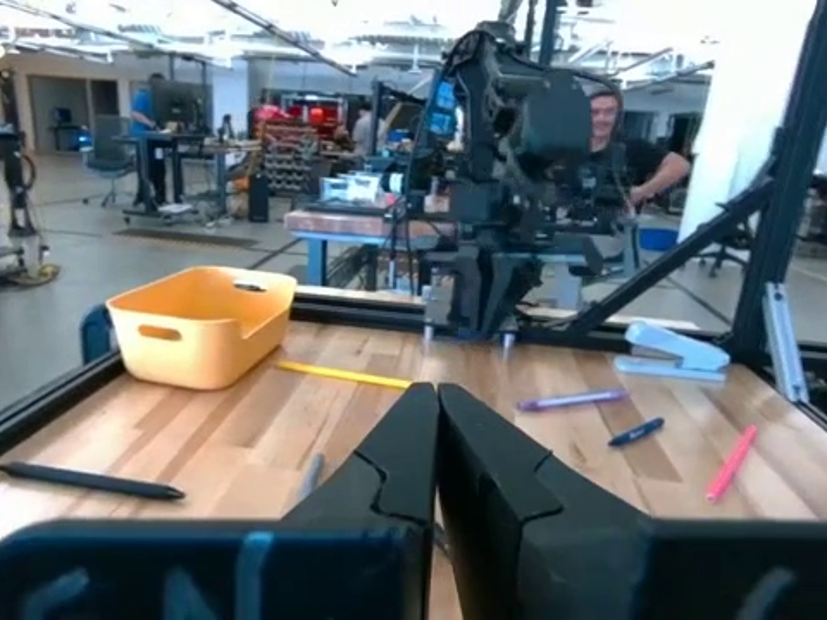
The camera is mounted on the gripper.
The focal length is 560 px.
Centering the claw on the black pen near (19,471) means moving it 29 centimeters to the left and 19 centimeters down.
Moving straight along its axis, the tool tip reaches the level of the black pen near (19,471) after 25 centimeters.
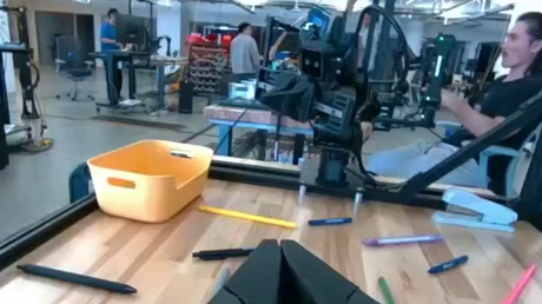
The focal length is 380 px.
Centering the claw on the green pencil near (382,279) means moving it 15 centimeters to the right and 21 centimeters down.
Moving straight along its axis, the tool tip reaches the level of the black pen near (75,278) after 26 centimeters.
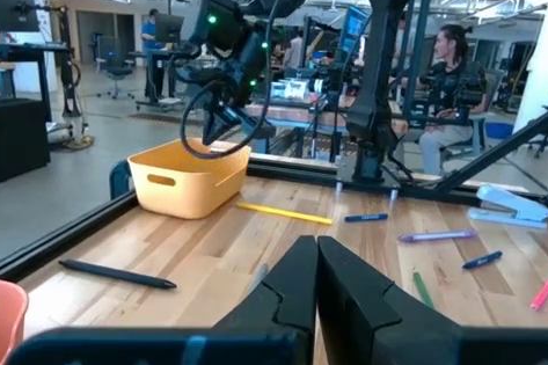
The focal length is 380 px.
Centering the claw on the red pencil near (538,301) means moving it 28 centimeters to the right and 21 centimeters down.
Moving straight along its axis, the tool tip reaches the level of the red pencil near (538,301) after 26 centimeters.
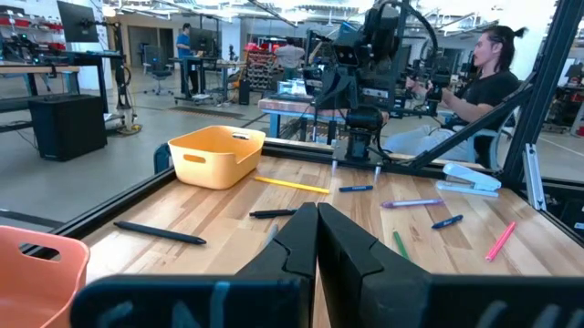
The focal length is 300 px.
Centering the claw on the green pencil near (396,235) means moving it 15 centimeters to the right and 21 centimeters down.
Moving straight along its axis, the tool tip reaches the level of the red pencil near (494,251) after 27 centimeters.
